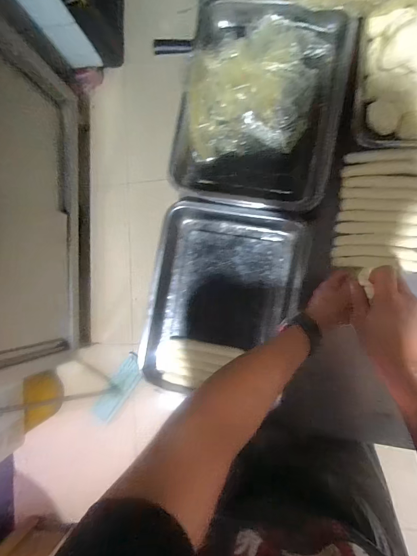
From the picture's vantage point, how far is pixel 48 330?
1.290 meters

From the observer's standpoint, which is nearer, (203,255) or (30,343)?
(203,255)

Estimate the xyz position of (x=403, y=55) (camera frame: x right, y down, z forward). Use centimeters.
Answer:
(32.1, -36.4, 52.6)

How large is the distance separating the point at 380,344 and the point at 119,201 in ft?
4.436

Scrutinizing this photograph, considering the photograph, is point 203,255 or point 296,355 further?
point 203,255

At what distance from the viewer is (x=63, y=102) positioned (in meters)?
1.272

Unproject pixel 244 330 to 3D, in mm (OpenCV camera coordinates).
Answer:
(73, 109, 617)

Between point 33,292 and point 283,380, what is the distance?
1139 millimetres

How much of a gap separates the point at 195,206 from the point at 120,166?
3.437 feet

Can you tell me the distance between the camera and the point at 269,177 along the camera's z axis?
620 mm

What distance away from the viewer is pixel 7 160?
43.92 inches

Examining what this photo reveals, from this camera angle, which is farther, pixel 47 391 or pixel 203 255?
pixel 47 391

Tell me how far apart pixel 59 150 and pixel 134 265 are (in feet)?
1.837

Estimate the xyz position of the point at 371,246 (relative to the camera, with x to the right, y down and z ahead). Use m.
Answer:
(0.305, -0.057, 0.572)

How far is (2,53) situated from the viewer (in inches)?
42.19

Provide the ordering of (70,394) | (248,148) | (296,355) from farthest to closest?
(70,394)
(248,148)
(296,355)

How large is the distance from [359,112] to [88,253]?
1.265 metres

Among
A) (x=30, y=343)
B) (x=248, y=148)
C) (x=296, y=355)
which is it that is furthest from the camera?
(x=30, y=343)

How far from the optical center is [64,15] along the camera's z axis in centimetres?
120.2

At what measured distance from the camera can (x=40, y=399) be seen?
127.3cm

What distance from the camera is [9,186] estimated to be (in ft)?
3.694

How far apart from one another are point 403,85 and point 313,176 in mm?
205

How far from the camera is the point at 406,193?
556 mm
